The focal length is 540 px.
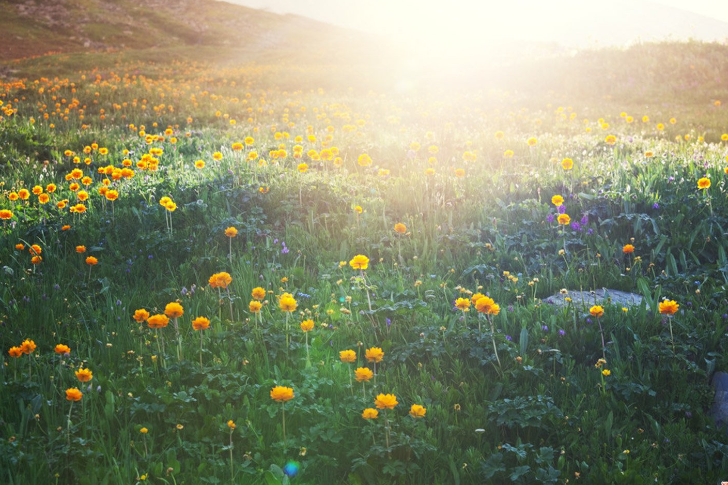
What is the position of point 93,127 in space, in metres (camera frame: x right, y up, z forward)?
(-6.23, 2.63, 12.39)

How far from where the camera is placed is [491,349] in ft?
11.7

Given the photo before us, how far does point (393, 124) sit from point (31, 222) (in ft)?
26.6

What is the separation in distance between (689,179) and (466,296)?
3486 millimetres

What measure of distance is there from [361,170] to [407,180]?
3.76 ft

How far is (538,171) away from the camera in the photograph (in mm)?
7216

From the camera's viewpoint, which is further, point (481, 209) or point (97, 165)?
point (97, 165)

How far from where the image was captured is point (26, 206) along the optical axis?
6.31 metres

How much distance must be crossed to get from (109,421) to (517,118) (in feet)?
41.0

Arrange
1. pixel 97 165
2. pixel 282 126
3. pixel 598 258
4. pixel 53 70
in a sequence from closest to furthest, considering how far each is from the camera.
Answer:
pixel 598 258, pixel 97 165, pixel 282 126, pixel 53 70

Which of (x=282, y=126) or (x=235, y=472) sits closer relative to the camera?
(x=235, y=472)

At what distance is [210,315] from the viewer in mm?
4252

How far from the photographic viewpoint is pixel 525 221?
5.68 meters

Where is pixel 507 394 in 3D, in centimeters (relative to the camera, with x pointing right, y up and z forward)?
(88, -94, 329)

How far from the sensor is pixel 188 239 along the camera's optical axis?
18.3ft

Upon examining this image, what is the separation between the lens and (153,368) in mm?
3434

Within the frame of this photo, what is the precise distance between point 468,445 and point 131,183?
18.9 ft

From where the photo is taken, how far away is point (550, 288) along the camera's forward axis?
4678mm

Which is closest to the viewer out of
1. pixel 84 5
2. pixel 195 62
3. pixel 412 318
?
pixel 412 318

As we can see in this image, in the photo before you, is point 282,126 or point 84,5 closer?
point 282,126

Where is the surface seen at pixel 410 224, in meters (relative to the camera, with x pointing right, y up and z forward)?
(0.52, 0.20, 5.95)

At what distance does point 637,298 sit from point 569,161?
76.5 inches

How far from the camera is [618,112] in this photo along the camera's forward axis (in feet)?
49.8
